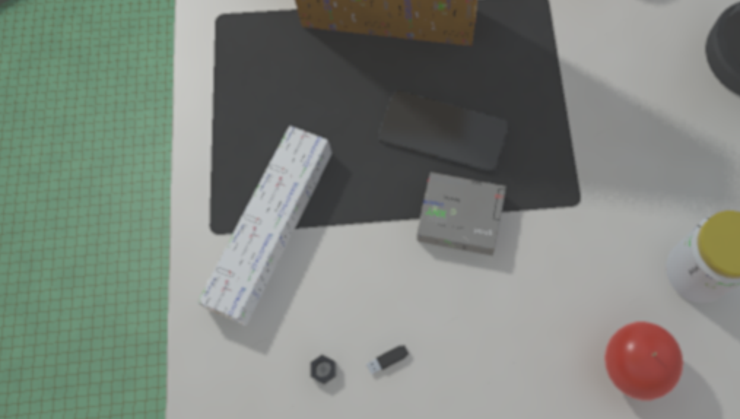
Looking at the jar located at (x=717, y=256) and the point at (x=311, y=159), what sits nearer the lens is the jar located at (x=717, y=256).
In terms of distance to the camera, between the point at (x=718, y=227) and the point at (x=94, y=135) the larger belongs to the point at (x=94, y=135).
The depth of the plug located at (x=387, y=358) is 80.5 cm.
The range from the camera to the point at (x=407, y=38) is 94.0 cm.
